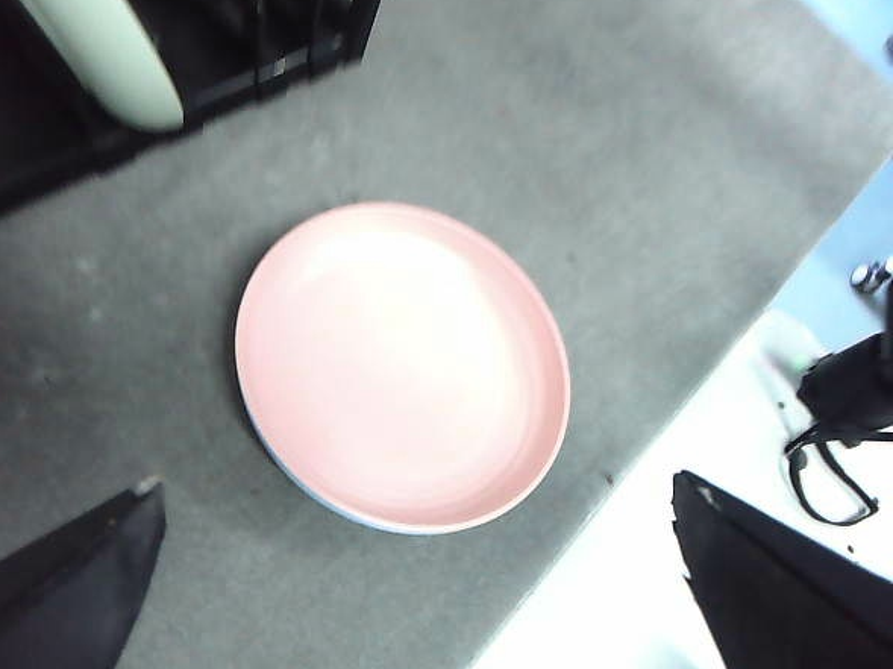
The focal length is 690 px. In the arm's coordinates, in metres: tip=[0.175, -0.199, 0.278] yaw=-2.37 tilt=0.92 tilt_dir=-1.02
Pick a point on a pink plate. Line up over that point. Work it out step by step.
Pink plate: at (402, 367)
Going straight down, the gripper lands at: (273, 652)
Offset right in the image ≈ 0.060 m
Offset up in the image ≈ 0.158 m
Image right, in the arm's axes = (cos(yaw), sin(yaw)) = (cos(-2.37), sin(-2.37)) = (-0.717, -0.697)
Image up, in the arm's axes = (-sin(yaw), cos(yaw)) = (0.697, -0.717)
Move = offset right × image right + offset up × image up = 0.060 × (-0.717, -0.697) + 0.158 × (0.697, -0.717) = (0.067, -0.155) m
Goal = tip + move = (0.175, -0.199) + (0.067, -0.155) = (0.242, -0.354) m
Distance to move = √(0.067² + (-0.155)²) = 0.169 m
Already lined up (within 0.02 m)? 0.169 ≥ 0.02, so no
